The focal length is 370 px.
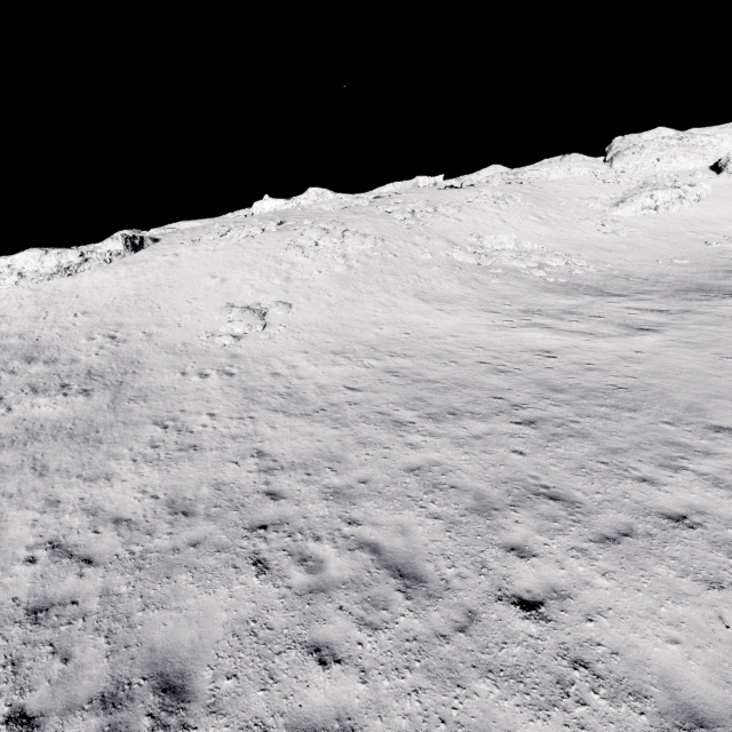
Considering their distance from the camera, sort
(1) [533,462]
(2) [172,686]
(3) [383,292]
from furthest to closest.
(3) [383,292]
(1) [533,462]
(2) [172,686]

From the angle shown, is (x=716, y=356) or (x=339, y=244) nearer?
(x=716, y=356)

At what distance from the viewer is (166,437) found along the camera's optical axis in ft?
40.4

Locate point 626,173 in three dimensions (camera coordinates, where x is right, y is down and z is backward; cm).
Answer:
(3481, -2579, -4897)

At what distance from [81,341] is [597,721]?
24.7m

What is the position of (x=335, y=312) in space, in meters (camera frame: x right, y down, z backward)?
(-1.81, -3.17, -21.80)

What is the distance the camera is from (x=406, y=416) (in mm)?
12344

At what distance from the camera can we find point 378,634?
20.1 feet

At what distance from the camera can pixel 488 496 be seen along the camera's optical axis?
28.7 ft

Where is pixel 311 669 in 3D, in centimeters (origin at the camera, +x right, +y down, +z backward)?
(-85, 474, -571)

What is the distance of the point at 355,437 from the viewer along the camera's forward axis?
1155 centimetres

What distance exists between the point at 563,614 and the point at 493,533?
1823 mm

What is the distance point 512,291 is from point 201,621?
2325cm

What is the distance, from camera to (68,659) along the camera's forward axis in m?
6.15

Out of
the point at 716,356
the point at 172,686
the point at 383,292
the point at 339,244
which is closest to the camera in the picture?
the point at 172,686

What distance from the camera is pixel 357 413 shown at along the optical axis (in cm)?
1282

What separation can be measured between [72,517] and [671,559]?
44.2ft

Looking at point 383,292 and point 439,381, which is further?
point 383,292

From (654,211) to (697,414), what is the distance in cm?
3833

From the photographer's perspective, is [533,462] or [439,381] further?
[439,381]

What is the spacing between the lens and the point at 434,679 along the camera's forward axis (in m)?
5.46

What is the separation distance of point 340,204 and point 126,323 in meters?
25.4

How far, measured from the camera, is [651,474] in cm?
901
